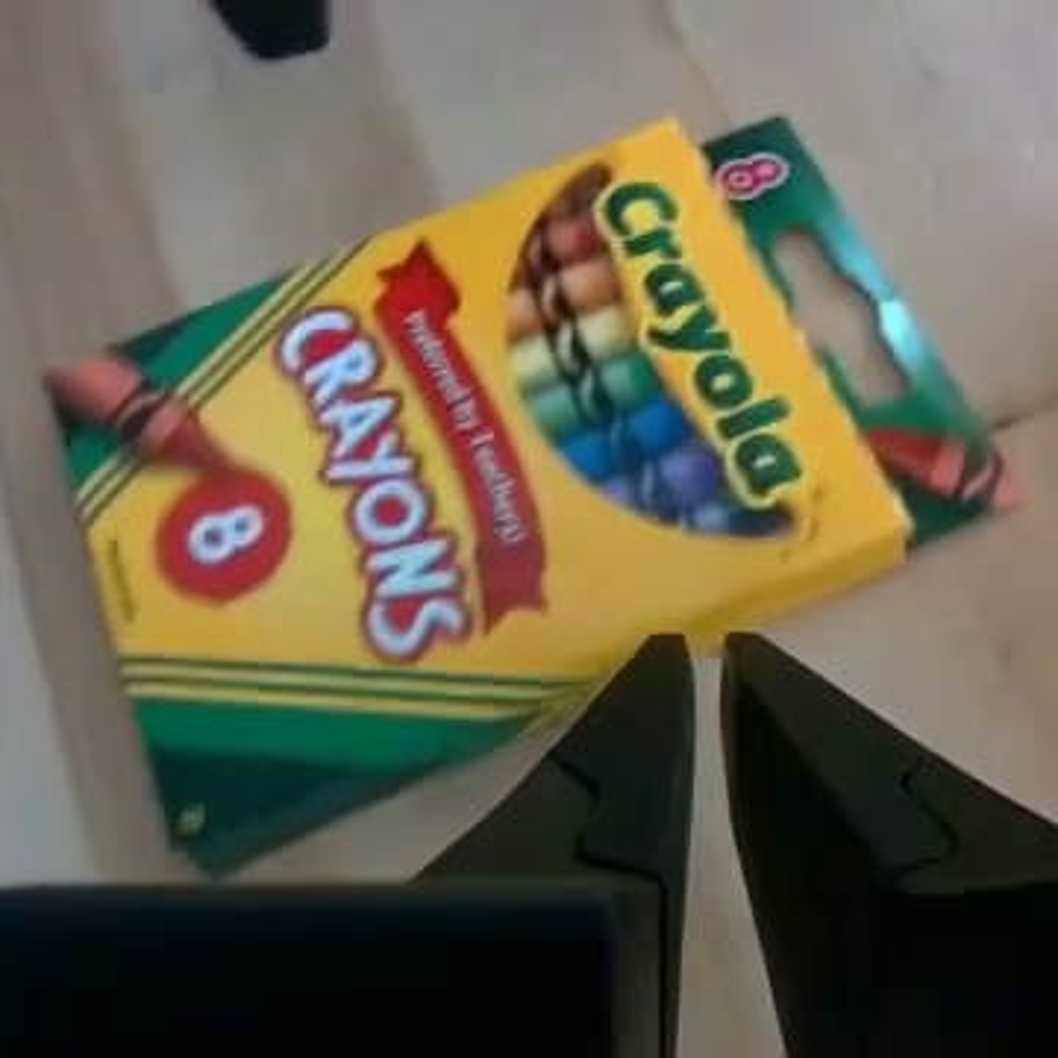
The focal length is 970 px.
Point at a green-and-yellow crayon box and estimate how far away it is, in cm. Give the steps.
Pixel: (480, 456)
Opposite edges: (113, 632), (791, 325)
Apparent span = sqrt((791 - 113)**2 + (632 - 325)**2) = 744 px
Real span ~ 9.4 cm
Distance from the camera = focal length * real span / apparent span = 970 * 9.4 / 744 = 12.3 cm
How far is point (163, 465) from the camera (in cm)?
12.5
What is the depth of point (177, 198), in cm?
15.3
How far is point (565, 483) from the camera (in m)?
0.121
